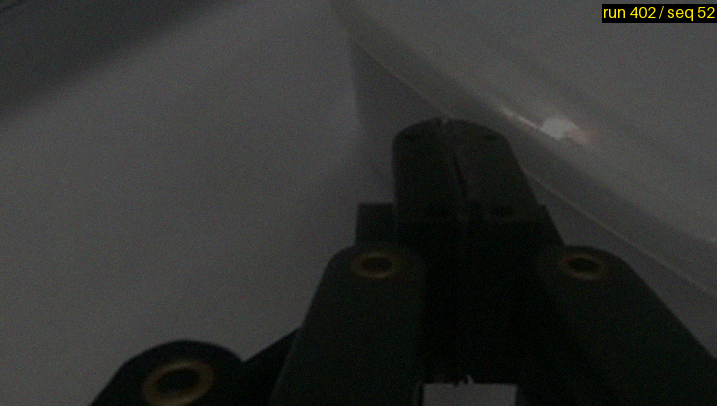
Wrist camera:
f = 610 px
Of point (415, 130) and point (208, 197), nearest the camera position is point (415, 130).
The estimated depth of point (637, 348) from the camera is 6.1cm.
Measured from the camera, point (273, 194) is 16.6cm away.
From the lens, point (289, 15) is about 20.1cm away.
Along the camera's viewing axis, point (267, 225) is 16.1cm out.
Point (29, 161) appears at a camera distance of 17.6cm.
